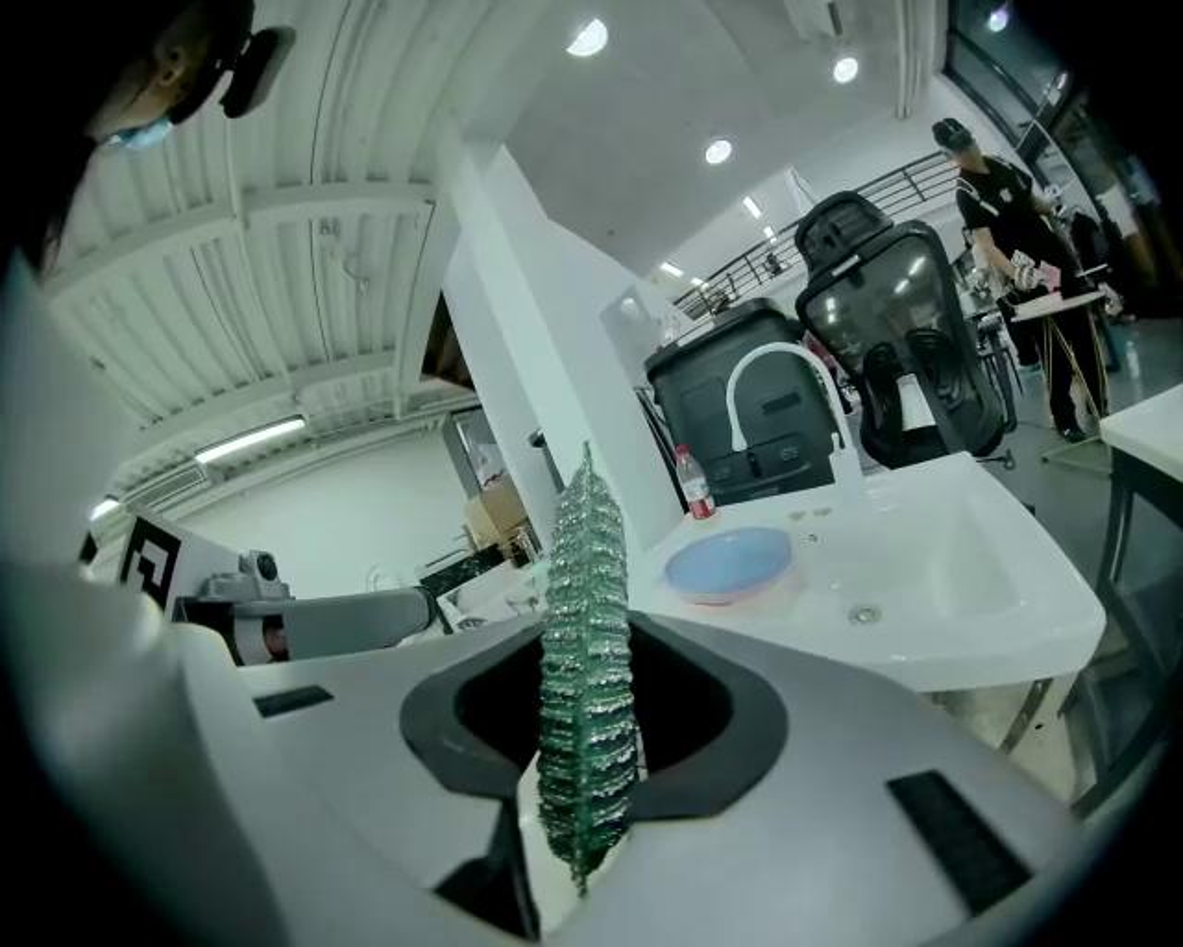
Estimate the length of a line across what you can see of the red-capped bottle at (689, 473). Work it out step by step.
Physical size ≈ 18.6 cm
Endpoints: (680, 447), (706, 516)
Size in the image = √((706 - 680)² + (516 - 447)²) = 74 px
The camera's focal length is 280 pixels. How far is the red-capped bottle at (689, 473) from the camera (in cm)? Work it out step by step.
Depth = focal length × physical size / size in the image = 280 × 18.6 / 74 = 70.4 cm
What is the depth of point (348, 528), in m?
2.824
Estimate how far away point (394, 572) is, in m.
3.024
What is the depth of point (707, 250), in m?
4.759
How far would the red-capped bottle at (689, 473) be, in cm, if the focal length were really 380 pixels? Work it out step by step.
Depth = focal length × physical size / size in the image = 380 × 18.6 / 74 = 95.5 cm
